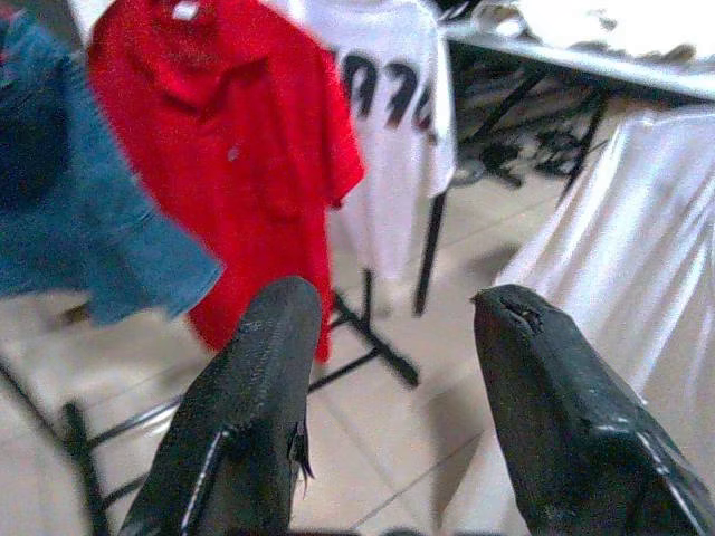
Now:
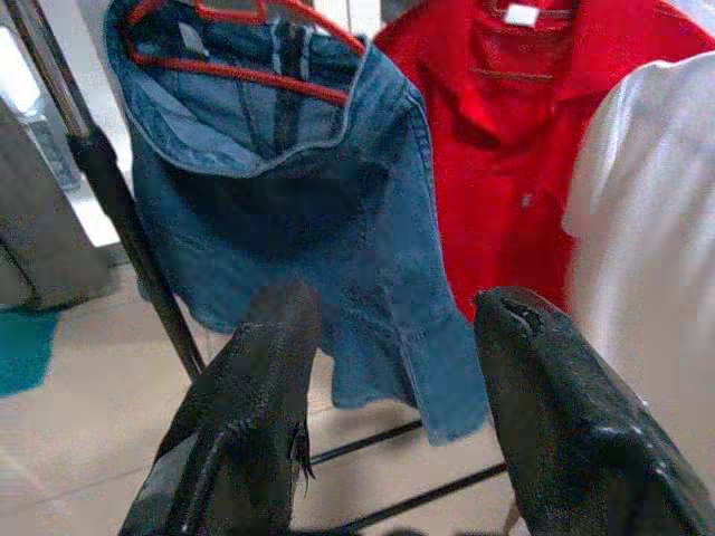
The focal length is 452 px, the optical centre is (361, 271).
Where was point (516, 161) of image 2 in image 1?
[213, 122]
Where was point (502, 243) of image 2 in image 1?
[225, 191]
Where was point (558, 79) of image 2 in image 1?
[217, 56]
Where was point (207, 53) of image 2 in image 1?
out of view
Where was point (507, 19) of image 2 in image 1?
[176, 14]
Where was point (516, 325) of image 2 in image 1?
on the gripper
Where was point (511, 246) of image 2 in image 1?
[232, 192]
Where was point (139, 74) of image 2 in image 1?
out of view
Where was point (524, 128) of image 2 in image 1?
[209, 96]
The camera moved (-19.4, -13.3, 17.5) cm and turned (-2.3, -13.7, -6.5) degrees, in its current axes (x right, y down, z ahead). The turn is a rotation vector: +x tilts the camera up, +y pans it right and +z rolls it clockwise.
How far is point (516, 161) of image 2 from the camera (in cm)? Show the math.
Match in image 1: (213, 122)
Lens distortion: small
Corrected for the turn = (213, 122) rotated by (2.3, 13.7, 6.5) degrees = (343, 99)
Disparity in x = 343 − 516 = -173 px
Pixels from centre = 343 − 361 = -18 px
Depth = (focal length × move right − pixels from centre × move ahead) / disparity = (452 × (-19.4) − (-18) × 17.5) / (-173) = (-8768.8 − (-315)) / (-173) = -8453.8 / (-173) = 48.9 cm
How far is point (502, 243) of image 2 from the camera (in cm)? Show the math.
Match in image 1: (225, 191)
Lens distortion: small
Corrected for the turn = (225, 191) rotated by (2.3, 13.7, 6.5) degrees = (347, 167)
Disparity in x = 347 − 502 = -155 px
Pixels from centre = 347 − 361 = -14 px
Depth = (focal length × move right − pixels from centre × move ahead) / disparity = (452 × (-19.4) − (-14) × 17.5) / (-155) = (-8768.8 − (-245)) / (-155) = -8523.8 / (-155) = 55.0 cm
